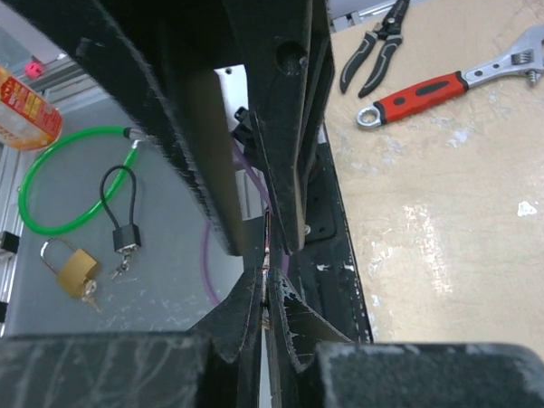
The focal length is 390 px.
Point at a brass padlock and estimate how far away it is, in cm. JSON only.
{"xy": [79, 270], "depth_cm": 53.5}
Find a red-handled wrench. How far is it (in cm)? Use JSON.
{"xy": [524, 61], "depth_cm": 44.9}
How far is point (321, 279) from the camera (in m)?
0.44
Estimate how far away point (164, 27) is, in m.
0.12
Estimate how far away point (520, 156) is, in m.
0.42
